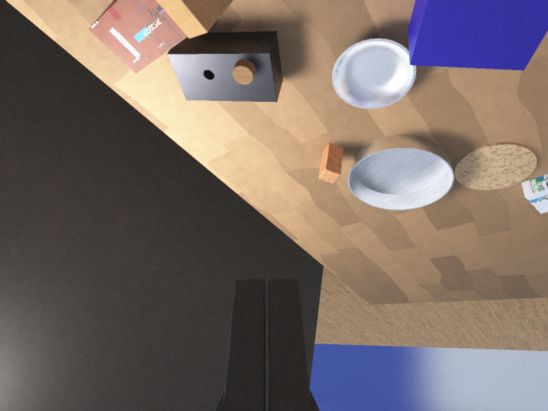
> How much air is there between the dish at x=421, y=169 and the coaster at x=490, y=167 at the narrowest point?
about 0.9 cm
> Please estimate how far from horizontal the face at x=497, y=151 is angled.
about 0°
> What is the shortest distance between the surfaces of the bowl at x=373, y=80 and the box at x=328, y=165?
about 8.8 cm
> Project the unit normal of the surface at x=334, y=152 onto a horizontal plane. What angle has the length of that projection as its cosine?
about 0°
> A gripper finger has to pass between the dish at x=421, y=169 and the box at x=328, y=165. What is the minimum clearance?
about 1.7 cm
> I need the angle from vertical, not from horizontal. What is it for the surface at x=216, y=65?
about 90°
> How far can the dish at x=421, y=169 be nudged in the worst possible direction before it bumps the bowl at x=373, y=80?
about 6.1 cm
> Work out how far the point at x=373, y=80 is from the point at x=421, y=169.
about 17.3 cm
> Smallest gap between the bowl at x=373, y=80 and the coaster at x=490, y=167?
about 14.5 cm
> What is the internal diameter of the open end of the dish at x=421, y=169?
about 13.9 cm
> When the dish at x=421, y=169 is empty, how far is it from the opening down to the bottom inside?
about 2.6 cm
